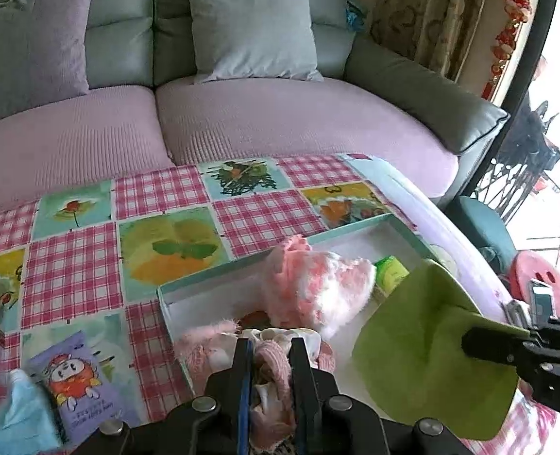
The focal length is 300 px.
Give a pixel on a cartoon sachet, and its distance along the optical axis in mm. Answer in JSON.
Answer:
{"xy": [81, 381], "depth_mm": 174}

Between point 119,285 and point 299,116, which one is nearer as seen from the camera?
point 119,285

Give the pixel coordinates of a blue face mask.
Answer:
(18, 418)

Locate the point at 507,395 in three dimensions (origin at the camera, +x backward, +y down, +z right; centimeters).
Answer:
(-12.8, 10.0, 15.1)

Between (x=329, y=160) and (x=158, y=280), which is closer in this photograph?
(x=158, y=280)

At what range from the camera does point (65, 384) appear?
0.542 ft

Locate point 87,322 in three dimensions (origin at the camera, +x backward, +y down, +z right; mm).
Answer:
(-228, 84, -181)

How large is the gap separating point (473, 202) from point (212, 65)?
39.23 inches

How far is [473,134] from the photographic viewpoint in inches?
29.54

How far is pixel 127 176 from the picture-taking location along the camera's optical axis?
397 millimetres

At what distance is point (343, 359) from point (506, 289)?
1.262 feet

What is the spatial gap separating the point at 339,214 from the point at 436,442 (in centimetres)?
35.6

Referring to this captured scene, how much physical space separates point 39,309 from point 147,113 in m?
0.54

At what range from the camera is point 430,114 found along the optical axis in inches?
32.36

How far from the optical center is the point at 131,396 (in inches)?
7.50

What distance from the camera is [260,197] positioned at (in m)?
0.40

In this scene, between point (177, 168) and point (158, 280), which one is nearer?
point (158, 280)

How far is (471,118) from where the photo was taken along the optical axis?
0.74 meters

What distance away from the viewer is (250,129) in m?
0.56
